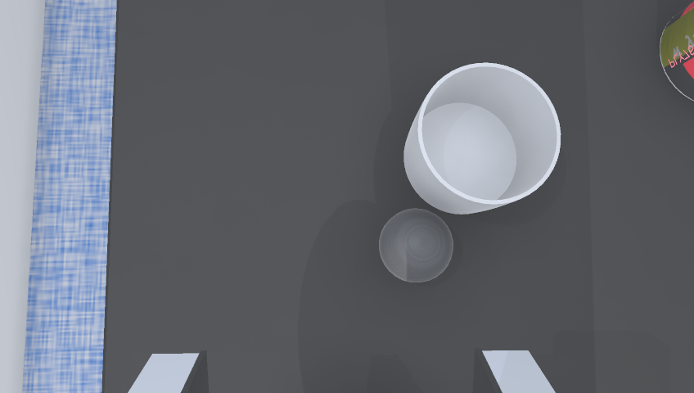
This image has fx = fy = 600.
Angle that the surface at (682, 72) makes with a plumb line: 0°
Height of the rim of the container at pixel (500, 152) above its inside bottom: 5.1 centimetres
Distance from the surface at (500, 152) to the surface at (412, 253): 9.0 centimetres
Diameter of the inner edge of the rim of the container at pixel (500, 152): 6.8 centimetres
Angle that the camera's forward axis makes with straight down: 10°
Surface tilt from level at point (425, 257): 23°
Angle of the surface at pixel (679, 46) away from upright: 0°
